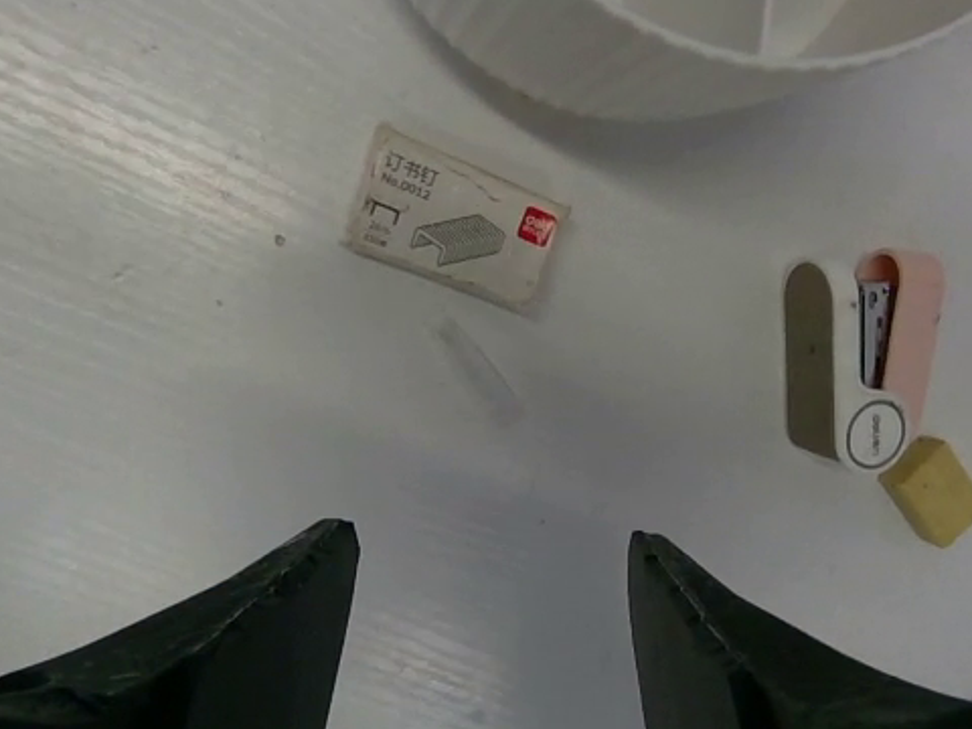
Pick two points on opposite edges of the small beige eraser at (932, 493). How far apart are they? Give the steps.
Real size ≈ 2.4 cm
Edge pixels: (904, 513), (964, 471)
Size in pixels = √((964 - 904)² + (513 - 471)²) = 73 px
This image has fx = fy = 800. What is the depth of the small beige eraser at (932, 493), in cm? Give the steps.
Depth = focal length × real size / size in pixels = 800 × 2.4 / 73 = 26.3 cm
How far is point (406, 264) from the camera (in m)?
0.204
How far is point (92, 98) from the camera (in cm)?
18.9
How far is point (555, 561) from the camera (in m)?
0.248
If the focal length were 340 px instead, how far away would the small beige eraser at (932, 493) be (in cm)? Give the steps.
Depth = focal length × real size / size in pixels = 340 × 2.4 / 73 = 11.2 cm
